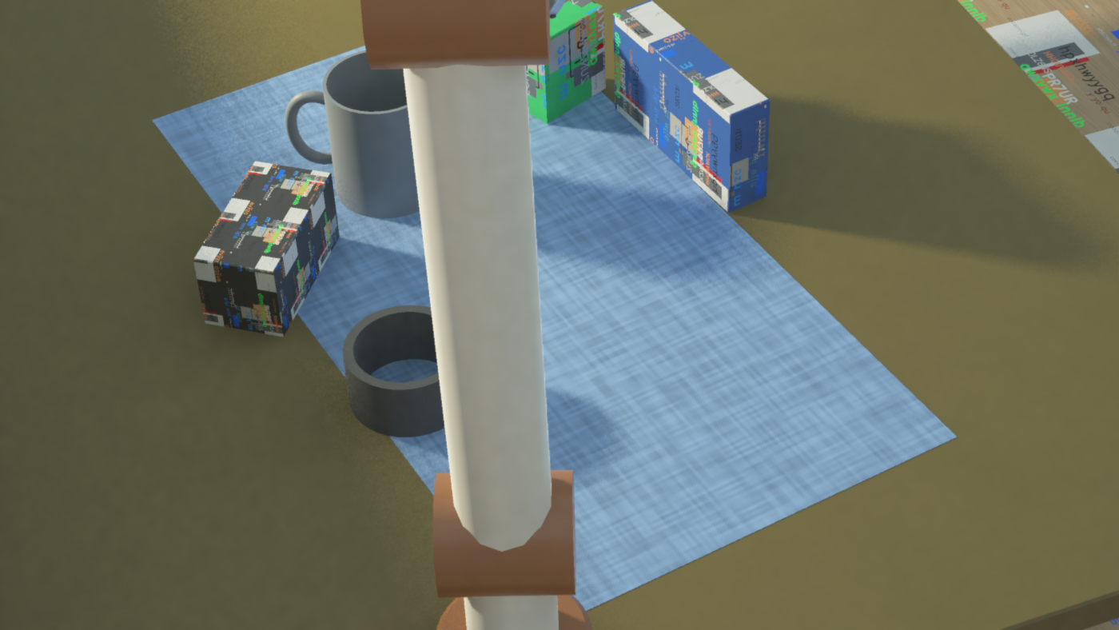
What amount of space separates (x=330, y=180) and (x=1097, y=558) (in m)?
0.653

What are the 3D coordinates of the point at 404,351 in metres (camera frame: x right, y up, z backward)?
(-0.117, -0.027, -1.669)

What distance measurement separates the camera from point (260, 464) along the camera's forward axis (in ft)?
5.245

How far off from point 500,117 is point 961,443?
0.636m

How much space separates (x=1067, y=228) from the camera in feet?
5.787

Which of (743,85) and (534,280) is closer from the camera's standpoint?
(534,280)

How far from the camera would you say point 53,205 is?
1.830 meters

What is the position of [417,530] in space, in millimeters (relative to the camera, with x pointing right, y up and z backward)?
(-99, -150, -1545)

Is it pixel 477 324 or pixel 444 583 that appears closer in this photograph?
pixel 477 324

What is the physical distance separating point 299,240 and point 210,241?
0.220 ft

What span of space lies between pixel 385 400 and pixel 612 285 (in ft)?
0.764

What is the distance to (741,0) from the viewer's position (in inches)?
79.48

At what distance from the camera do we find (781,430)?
1605 mm

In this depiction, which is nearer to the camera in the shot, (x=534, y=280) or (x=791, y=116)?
(x=534, y=280)

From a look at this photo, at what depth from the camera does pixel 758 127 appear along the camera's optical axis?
175.1cm

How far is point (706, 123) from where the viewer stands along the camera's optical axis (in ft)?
5.794

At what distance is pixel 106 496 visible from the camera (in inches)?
62.21
